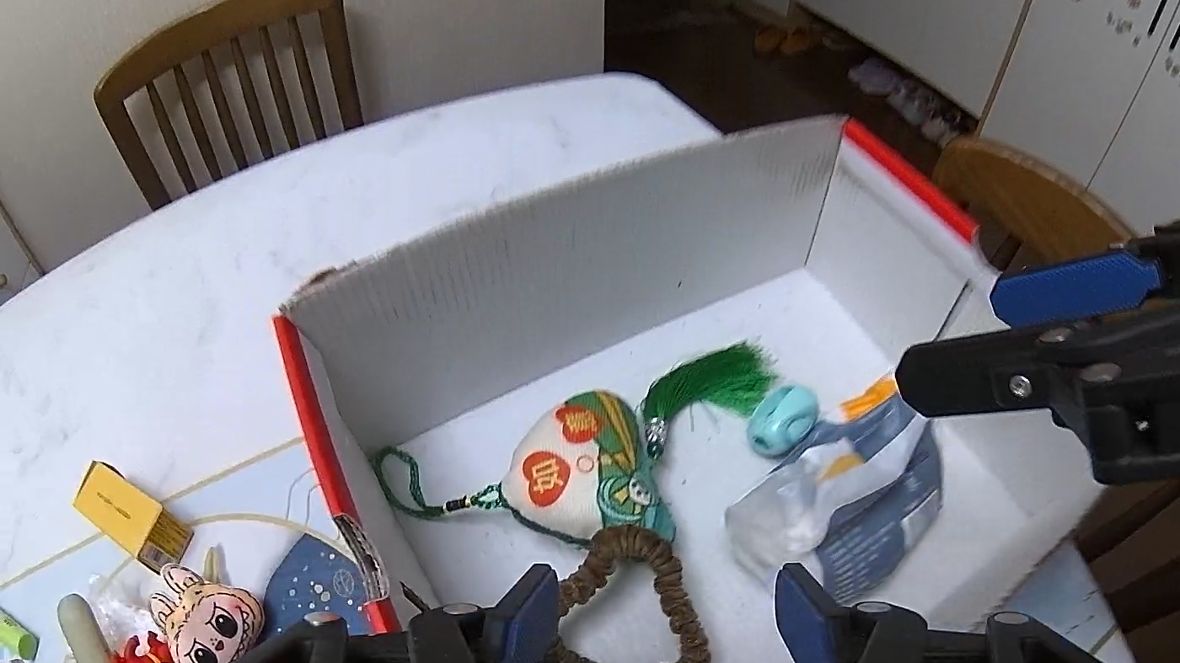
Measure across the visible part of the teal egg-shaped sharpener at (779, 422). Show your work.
Physical span ≈ 3.9 cm
Edges: (753, 449), (812, 390)
Span in the image = sqrt((812 - 753)^2 + (449 - 390)^2) = 83 px
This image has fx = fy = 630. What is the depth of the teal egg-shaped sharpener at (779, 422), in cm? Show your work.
Distance = focal length * physical span / span in the image = 630 * 3.9 / 83 = 29.6 cm
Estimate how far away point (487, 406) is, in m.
0.30
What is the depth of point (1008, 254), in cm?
51.2
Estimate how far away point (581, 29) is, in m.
1.11
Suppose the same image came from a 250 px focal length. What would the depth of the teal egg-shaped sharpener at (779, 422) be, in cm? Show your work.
Distance = focal length * physical span / span in the image = 250 * 3.9 / 83 = 11.7 cm
